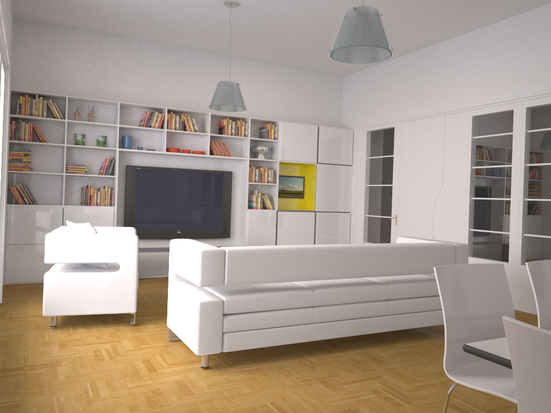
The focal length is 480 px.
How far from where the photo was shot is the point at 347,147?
8446 millimetres

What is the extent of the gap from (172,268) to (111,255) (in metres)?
0.77

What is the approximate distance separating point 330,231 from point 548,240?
3638 millimetres

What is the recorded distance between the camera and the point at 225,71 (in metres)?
7.77

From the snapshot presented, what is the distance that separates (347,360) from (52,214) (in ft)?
14.7

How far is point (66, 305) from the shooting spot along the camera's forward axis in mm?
4159

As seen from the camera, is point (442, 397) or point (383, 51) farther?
point (383, 51)

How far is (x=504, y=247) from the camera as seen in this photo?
5.81 m

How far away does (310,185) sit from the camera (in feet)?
27.3

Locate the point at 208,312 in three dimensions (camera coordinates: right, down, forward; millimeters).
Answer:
(-460, 798, 3275)

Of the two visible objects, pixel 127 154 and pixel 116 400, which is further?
pixel 127 154

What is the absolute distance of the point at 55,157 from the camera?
6553mm

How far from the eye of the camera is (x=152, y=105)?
7.24 meters

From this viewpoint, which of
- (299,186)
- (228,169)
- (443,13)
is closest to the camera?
(443,13)

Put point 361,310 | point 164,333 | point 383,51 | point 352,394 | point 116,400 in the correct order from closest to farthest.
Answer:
point 116,400 → point 352,394 → point 383,51 → point 361,310 → point 164,333

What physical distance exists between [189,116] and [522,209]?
4.68 meters

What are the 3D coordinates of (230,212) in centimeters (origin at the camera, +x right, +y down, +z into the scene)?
(-72, 25, 768)

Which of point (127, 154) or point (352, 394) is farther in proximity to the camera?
point (127, 154)

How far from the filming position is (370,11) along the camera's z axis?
3261mm

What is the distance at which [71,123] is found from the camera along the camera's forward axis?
6601mm

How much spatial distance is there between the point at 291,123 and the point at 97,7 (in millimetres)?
3376

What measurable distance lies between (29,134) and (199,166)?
7.89 feet

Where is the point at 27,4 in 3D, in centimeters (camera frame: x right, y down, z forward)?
(-306, -237, 588)
